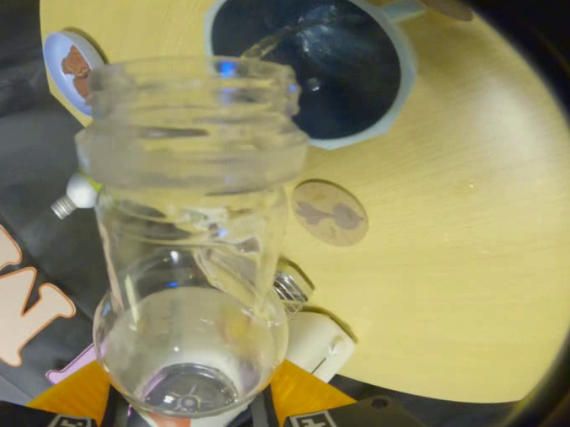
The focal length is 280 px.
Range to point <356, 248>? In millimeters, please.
320 mm.
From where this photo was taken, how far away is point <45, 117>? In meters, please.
0.501 m.
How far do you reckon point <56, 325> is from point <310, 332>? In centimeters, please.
61.1 cm.
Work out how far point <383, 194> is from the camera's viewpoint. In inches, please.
9.7 in.
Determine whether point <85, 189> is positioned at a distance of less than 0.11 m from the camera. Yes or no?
No.
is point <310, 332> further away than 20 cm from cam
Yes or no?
Yes.
